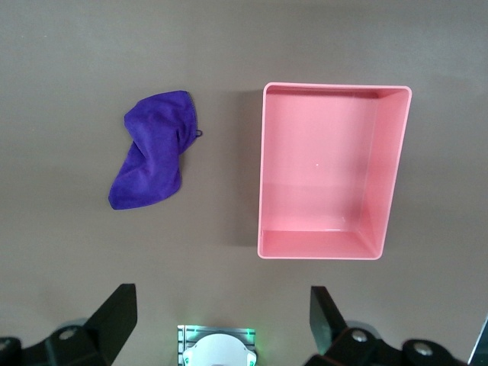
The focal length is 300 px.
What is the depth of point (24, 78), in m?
0.559
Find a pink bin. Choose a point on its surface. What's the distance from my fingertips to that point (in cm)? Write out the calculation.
Where the fingertips would meet: at (226, 291), depth ≈ 16.4 cm
Pink bin: at (332, 137), depth ≈ 59.2 cm
Ahead = object depth - fingertip depth = 59.2 - 16.4 = 42.8 cm
Right of the fingertips ≈ 18.5 cm
Down from the fingertips ≈ -15.3 cm
Distance = √(ahead² + right² + down²) = √(42.8² + 18.5² + (-15.3)²) = 49.1 cm
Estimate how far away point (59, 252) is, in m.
0.678
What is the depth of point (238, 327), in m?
0.747
